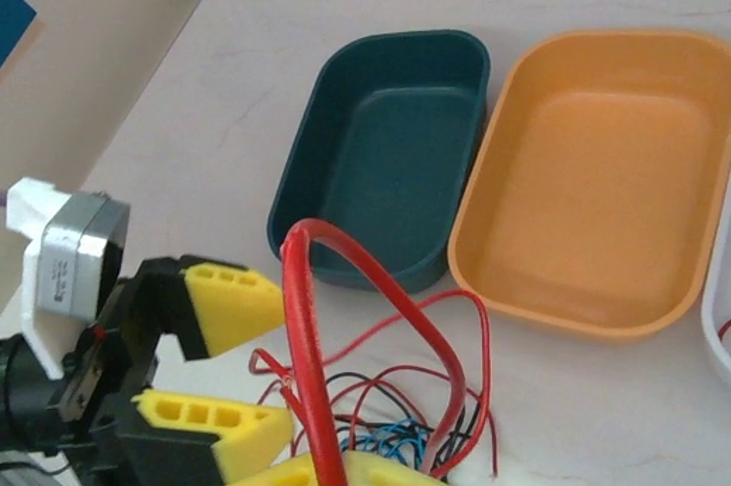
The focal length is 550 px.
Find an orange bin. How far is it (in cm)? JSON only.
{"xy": [588, 217], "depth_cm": 44.1}
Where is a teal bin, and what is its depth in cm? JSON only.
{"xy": [395, 118], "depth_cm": 55.3}
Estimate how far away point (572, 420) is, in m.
0.394
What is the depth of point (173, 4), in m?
0.817
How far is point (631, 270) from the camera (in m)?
0.413
